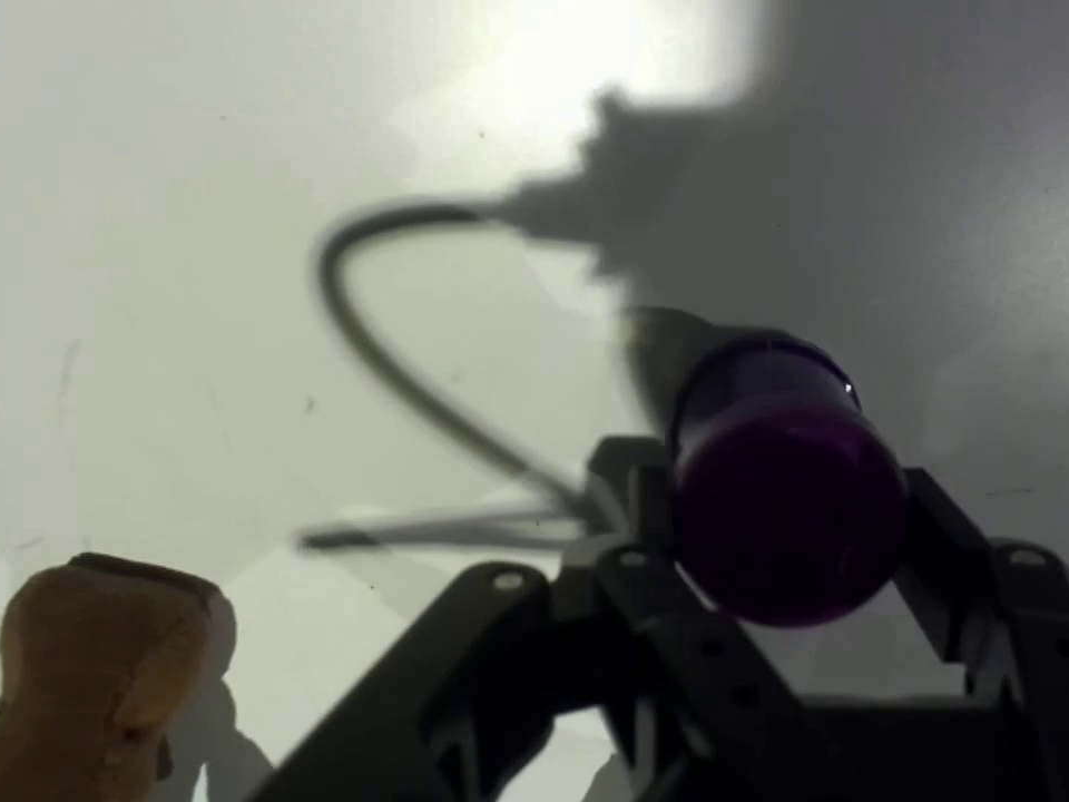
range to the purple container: 15 centimeters.
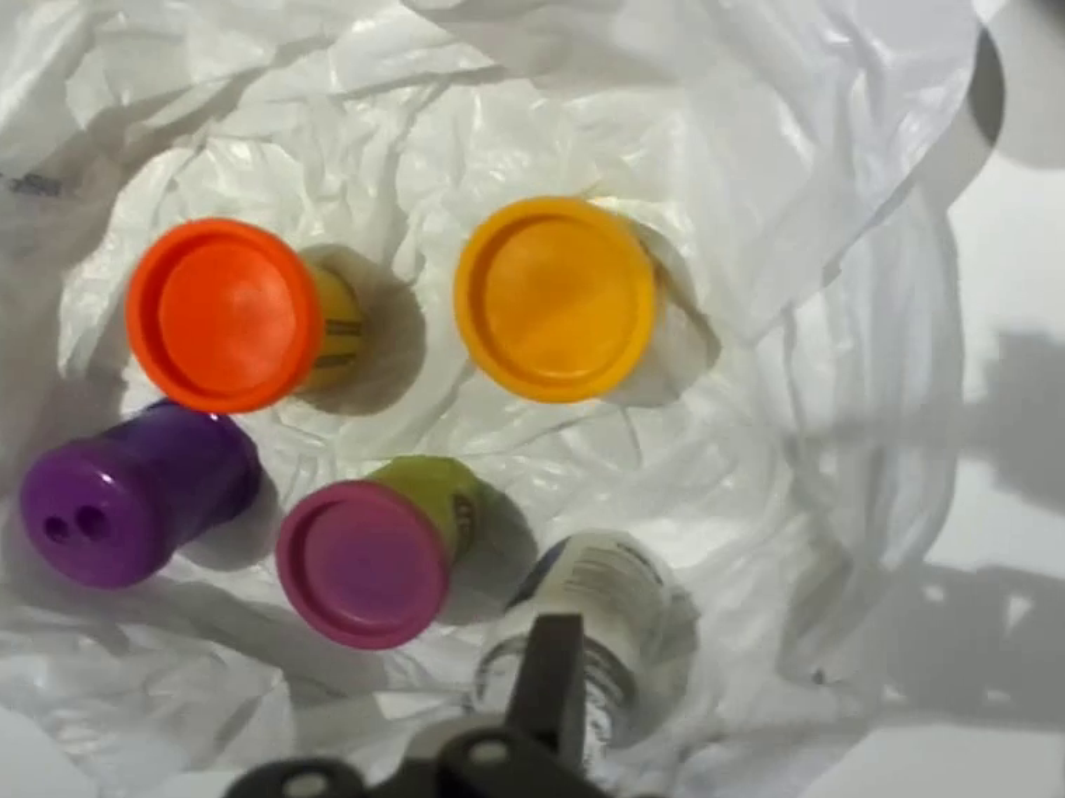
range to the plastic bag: 28 centimeters.
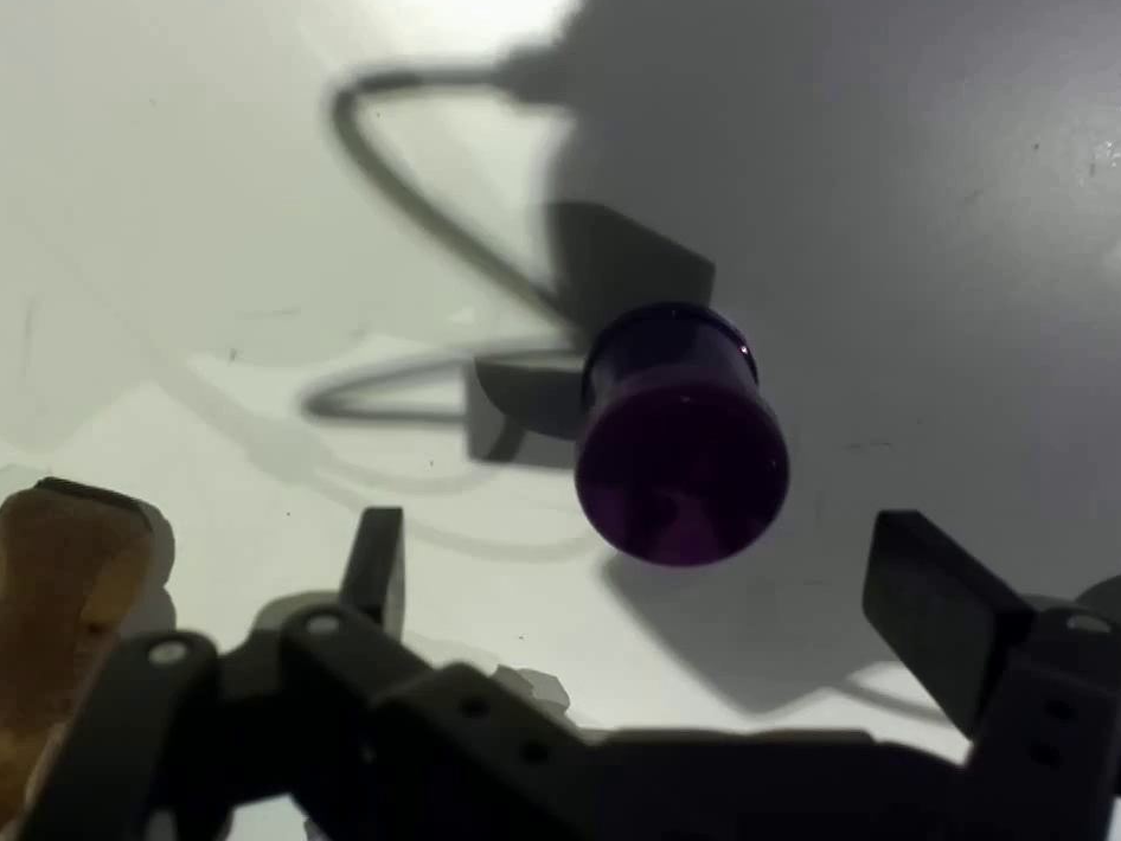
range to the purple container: 18 centimeters.
